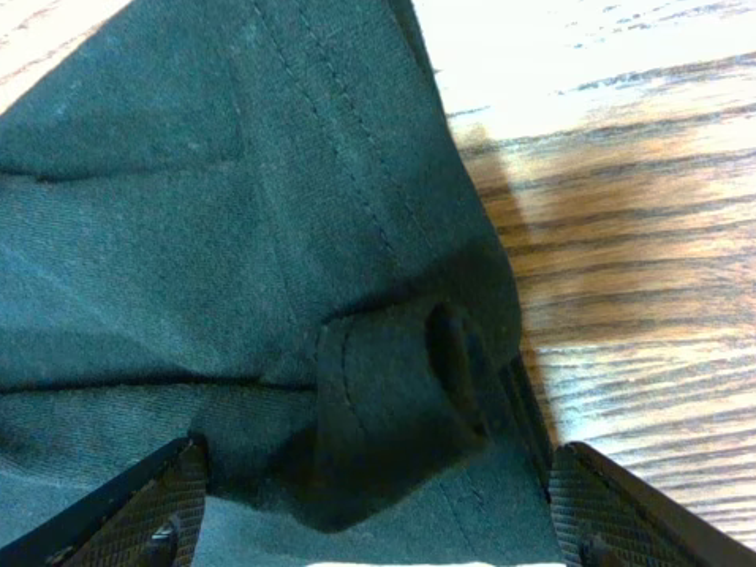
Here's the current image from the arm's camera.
Is the dark fabric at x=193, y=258 found on the right side of the jaws from the camera's view? Write 1 for yes and 0 for no. -> 0
Operator here: in the gripper camera, should I jog up or down to aim at the dark fabric? -> up
Still short of the dark fabric after the jaws advance 20mm straight ahead? Write 1 for yes and 0 for no. -> 1
